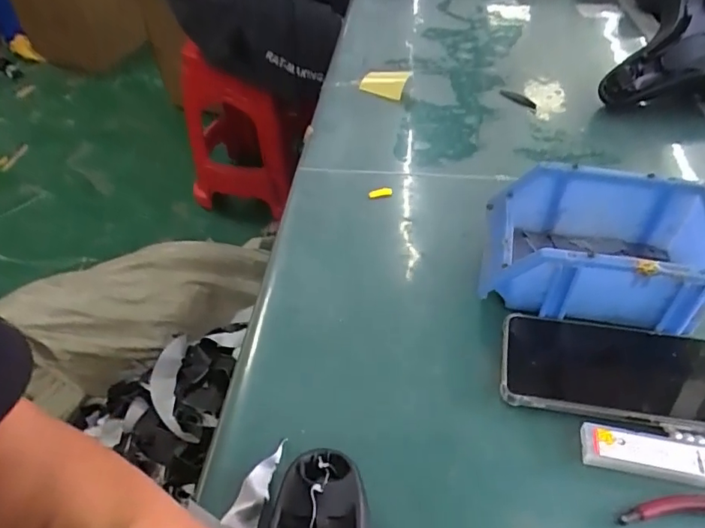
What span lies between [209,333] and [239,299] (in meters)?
0.100

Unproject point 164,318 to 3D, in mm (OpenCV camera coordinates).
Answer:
(-336, 97, 935)

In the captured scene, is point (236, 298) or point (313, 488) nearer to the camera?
point (313, 488)

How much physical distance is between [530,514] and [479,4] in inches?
41.67

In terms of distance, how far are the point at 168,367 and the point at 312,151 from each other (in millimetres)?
477

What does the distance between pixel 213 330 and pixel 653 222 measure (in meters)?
0.736

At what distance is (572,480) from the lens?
321 mm

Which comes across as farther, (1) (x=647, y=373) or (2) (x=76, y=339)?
(2) (x=76, y=339)

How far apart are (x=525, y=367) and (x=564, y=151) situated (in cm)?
27.8

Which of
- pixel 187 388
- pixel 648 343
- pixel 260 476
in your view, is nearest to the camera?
pixel 260 476

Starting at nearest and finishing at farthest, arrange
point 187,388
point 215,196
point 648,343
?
point 648,343 < point 187,388 < point 215,196

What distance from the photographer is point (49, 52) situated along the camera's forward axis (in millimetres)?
2346

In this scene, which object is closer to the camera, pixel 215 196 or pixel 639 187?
pixel 639 187

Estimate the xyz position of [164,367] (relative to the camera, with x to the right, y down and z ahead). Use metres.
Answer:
(-0.320, 0.177, 0.889)

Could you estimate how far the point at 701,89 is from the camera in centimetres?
64.6

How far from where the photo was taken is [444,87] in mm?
747

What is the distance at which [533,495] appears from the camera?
31.5 centimetres

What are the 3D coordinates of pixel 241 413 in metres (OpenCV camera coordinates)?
(-0.085, 0.116, 0.399)

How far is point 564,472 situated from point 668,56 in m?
0.579

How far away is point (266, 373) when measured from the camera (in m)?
0.414

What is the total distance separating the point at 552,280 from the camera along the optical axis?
0.377 meters

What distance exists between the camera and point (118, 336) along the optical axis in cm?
88.7

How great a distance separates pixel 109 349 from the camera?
0.890 metres
